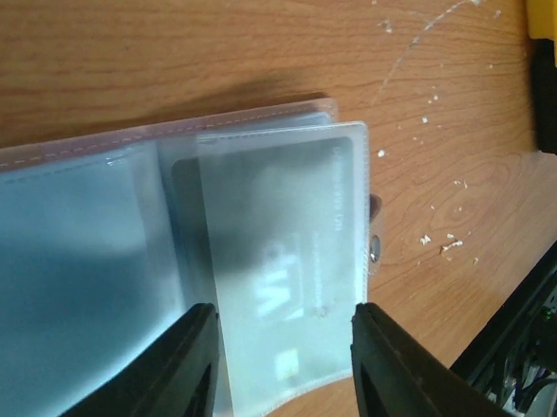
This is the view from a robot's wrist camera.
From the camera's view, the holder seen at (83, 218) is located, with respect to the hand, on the left.
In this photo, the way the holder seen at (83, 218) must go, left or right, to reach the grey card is right.
